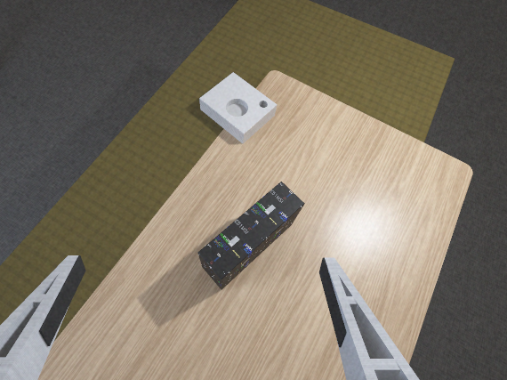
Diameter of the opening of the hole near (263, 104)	1.6 centimeters
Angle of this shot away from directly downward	25 deg
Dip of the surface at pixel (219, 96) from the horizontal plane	0 deg
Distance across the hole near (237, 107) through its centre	4.2 centimeters
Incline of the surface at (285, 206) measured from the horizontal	0 deg
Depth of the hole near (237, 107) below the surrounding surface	1.5 centimeters
